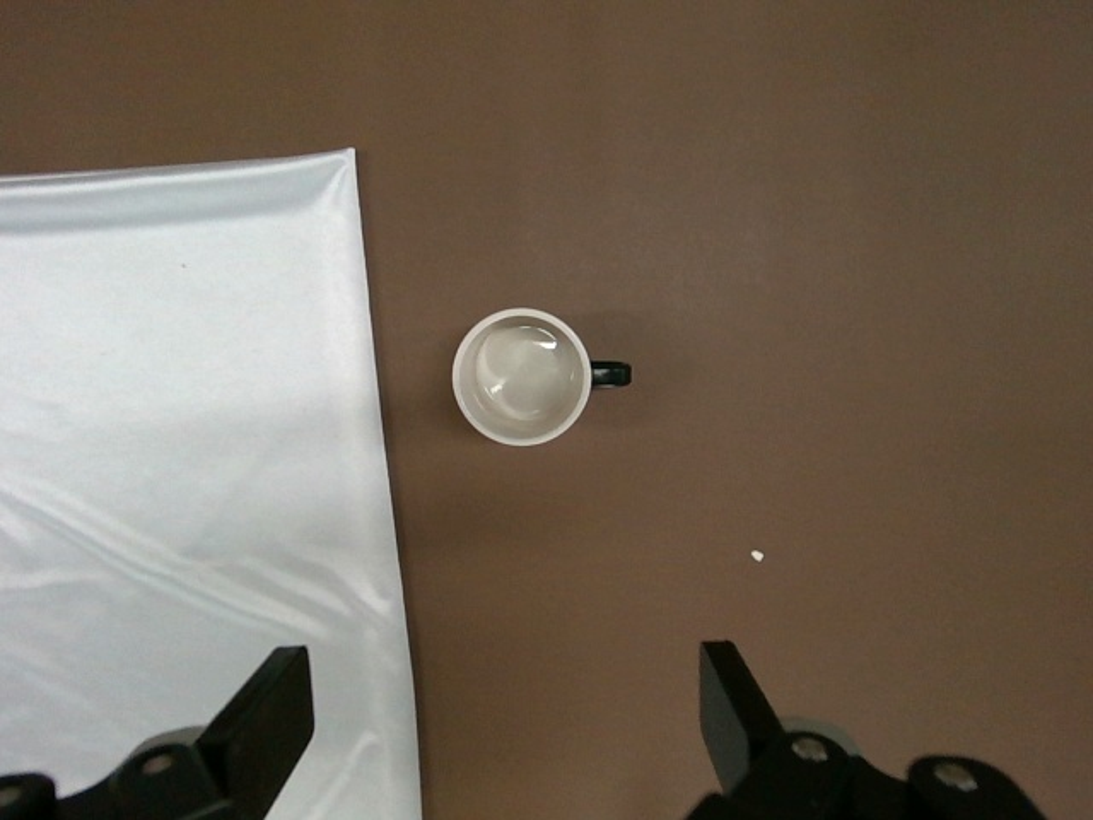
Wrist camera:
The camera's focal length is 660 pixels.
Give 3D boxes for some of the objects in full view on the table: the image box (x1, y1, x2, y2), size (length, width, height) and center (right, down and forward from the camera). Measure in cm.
- white mug: [453, 308, 630, 446]; [11.0, 9.8, 6.9]; [-1.3, -3.0, 50.3] cm

